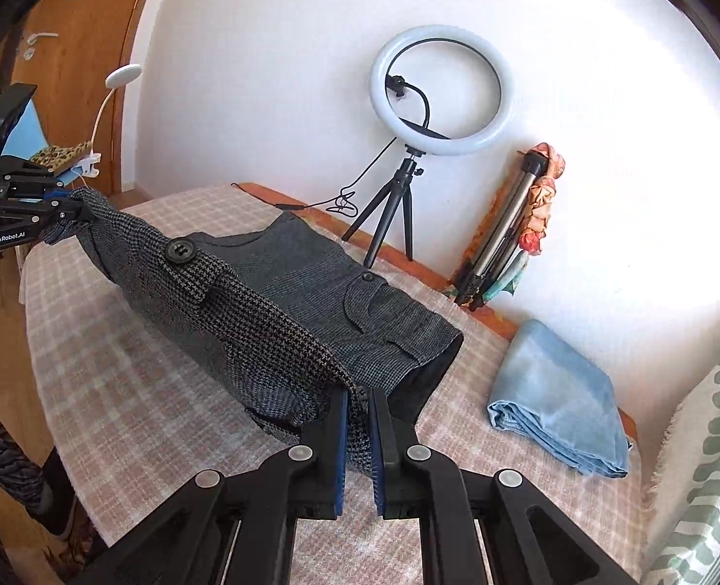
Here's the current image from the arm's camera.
Farther one, the spot at pixel <161, 179> or the black button near <180, 250>? Answer "NOT_FOUND" if you can't see it. -> The spot at pixel <161, 179>.
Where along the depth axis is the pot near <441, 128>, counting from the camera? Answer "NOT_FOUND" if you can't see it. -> NOT_FOUND
